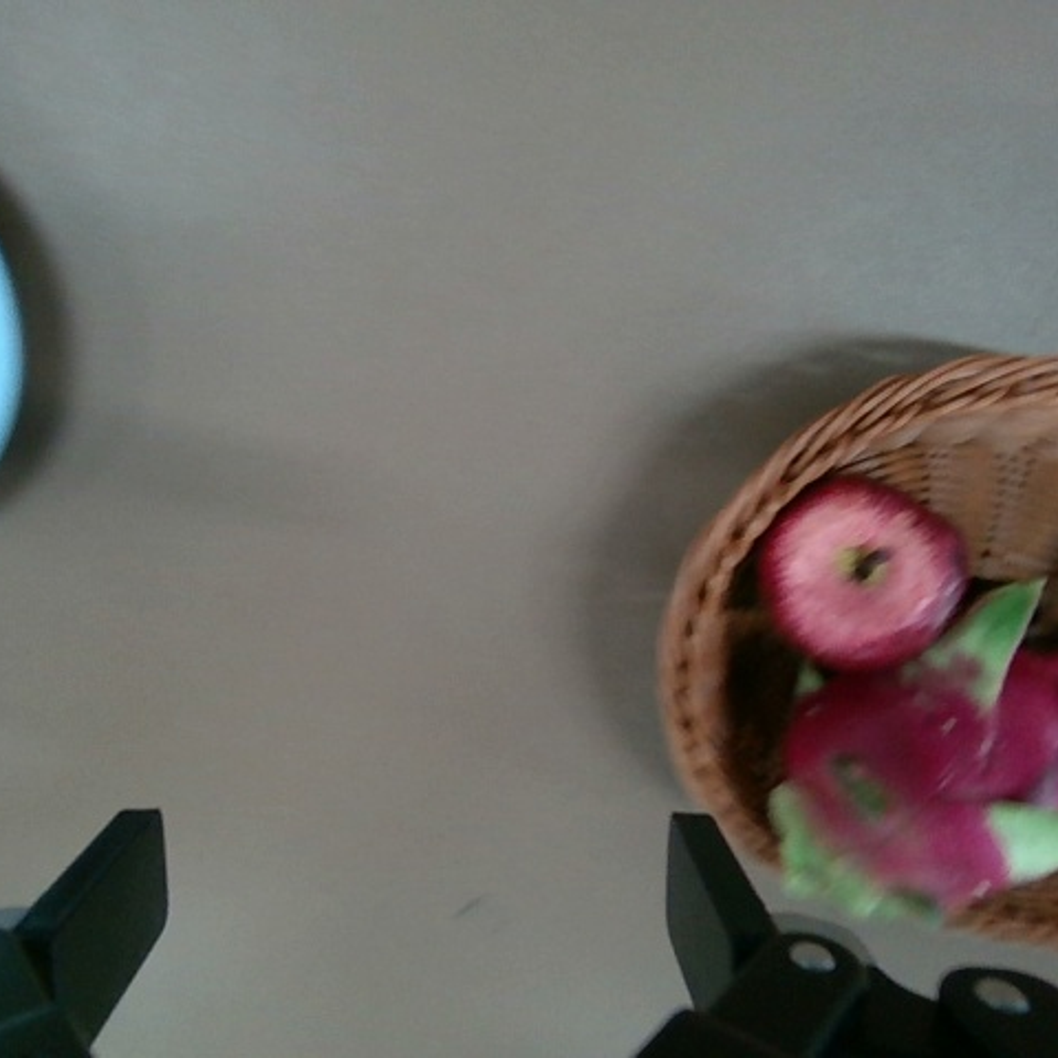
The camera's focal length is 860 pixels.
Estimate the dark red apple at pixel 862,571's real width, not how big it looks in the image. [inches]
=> 2.7
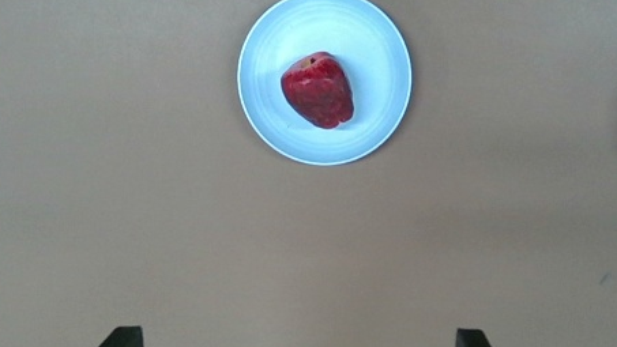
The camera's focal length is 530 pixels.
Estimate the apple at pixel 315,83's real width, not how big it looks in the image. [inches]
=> 2.6
